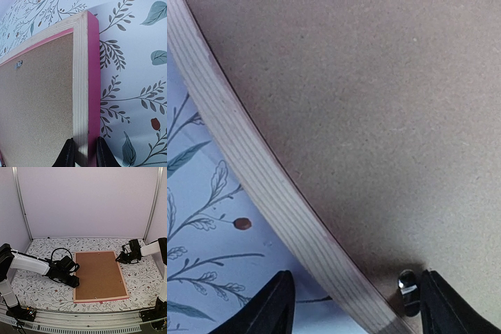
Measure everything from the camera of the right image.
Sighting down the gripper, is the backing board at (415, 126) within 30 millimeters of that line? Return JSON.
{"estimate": false}
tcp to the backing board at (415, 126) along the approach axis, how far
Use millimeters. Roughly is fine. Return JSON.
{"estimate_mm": 31}
